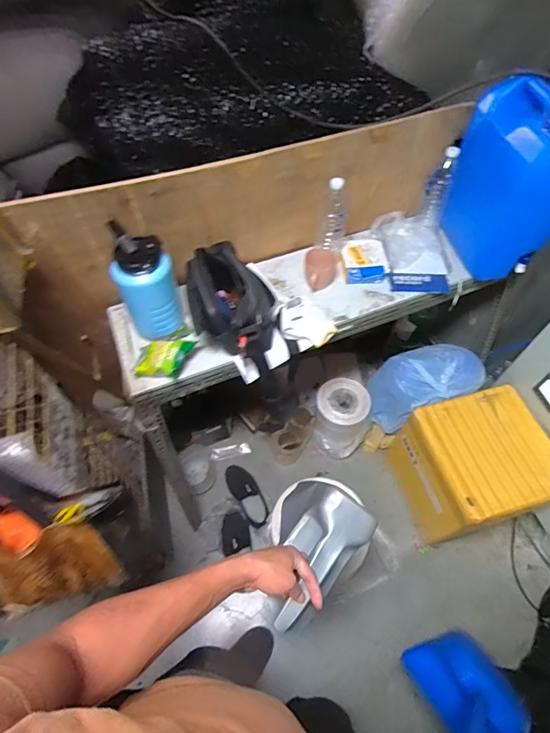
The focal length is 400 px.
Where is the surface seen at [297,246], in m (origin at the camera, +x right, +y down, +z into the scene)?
(0.066, -0.356, 1.182)

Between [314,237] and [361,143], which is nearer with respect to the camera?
[361,143]

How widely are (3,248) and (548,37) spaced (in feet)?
5.858

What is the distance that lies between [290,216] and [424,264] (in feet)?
1.401

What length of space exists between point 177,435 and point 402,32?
1.609m

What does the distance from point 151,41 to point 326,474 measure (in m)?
1.686

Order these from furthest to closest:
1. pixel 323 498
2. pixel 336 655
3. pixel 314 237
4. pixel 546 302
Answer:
pixel 546 302, pixel 336 655, pixel 314 237, pixel 323 498

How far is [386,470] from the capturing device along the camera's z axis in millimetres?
1685

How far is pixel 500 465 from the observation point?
50.51 inches

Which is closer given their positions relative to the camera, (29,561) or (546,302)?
(29,561)

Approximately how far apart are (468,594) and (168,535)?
1.150 m

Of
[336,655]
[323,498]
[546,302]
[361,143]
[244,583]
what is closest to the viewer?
[244,583]

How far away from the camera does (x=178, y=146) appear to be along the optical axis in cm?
139.3

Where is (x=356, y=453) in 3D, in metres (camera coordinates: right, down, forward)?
(0.345, 0.371, 1.702)

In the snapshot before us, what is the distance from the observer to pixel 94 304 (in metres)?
1.126

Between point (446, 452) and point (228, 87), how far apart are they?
1.408m

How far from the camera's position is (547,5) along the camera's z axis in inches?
50.28

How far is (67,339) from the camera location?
3.793ft

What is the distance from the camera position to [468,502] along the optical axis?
1.209 m

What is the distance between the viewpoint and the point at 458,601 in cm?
150.8

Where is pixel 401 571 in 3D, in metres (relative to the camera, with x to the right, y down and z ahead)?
(0.486, 0.786, 1.537)

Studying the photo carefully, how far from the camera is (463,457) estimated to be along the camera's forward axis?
1280 millimetres

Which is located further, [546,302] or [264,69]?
[546,302]
